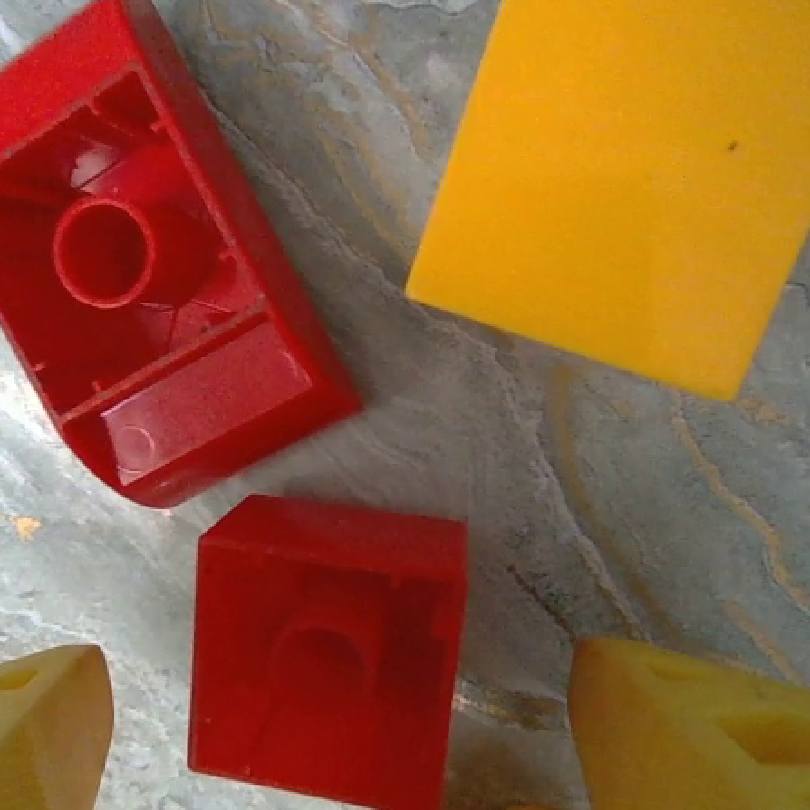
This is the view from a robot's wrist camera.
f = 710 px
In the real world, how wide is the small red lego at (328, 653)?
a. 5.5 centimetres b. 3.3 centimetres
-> b
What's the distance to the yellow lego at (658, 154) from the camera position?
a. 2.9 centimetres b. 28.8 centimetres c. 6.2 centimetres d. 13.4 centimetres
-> c
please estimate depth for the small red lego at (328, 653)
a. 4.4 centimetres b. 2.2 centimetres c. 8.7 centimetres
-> c
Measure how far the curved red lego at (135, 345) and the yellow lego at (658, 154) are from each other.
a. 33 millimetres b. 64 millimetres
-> b
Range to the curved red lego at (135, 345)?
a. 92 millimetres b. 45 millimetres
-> a
